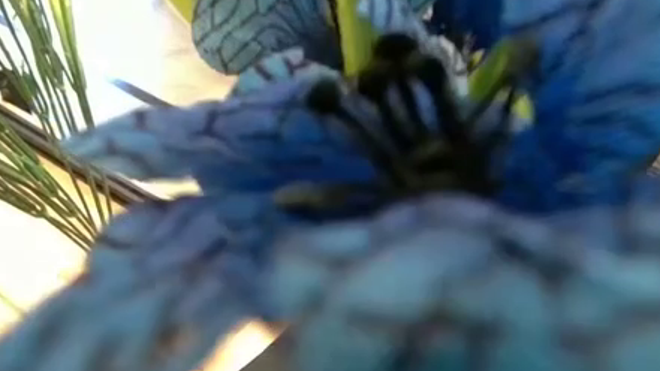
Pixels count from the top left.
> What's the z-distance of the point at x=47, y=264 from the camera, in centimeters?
43.7 cm from the camera.
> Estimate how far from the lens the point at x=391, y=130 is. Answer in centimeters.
9.0 cm, roughly.
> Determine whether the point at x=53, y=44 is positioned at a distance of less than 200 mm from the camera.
nope
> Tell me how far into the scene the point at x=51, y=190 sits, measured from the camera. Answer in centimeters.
I'd estimate 23.3 cm.
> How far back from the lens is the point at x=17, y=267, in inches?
Somewhere near 16.9 in.
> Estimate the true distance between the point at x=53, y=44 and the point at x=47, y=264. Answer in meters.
I'd say 0.242 m.
